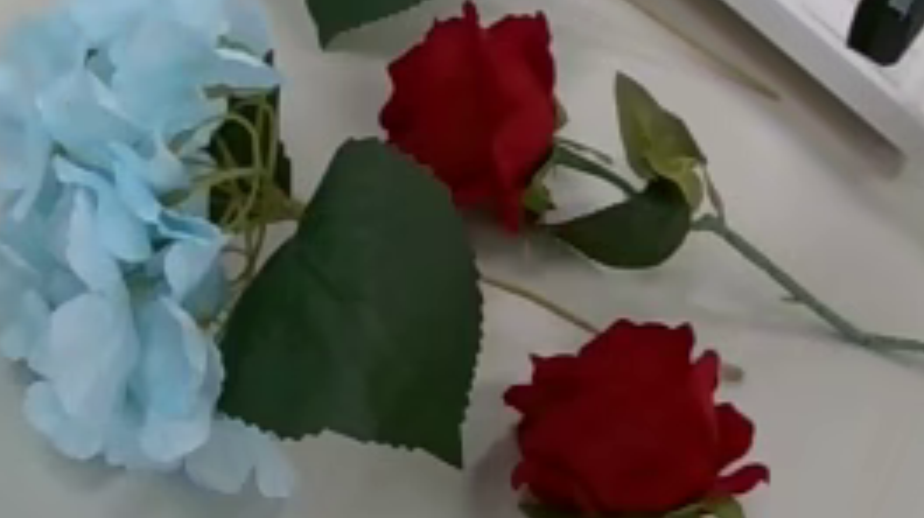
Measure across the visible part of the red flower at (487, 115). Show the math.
True size ≈ 6.3 cm
Opposite edges: (388, 99), (554, 127)
Size in pixels = sqrt((554 - 388)^2 + (127 - 99)^2) = 168 px
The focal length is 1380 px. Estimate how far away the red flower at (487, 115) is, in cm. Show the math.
Depth = focal length * true size / size in pixels = 1380 * 6.3 / 168 = 51.8 cm
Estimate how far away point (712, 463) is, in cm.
44.6
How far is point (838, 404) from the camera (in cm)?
58.6
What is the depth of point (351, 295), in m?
0.367
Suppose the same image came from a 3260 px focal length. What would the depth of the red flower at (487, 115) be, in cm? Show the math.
Depth = focal length * true size / size in pixels = 3260 * 6.3 / 168 = 122.2 cm
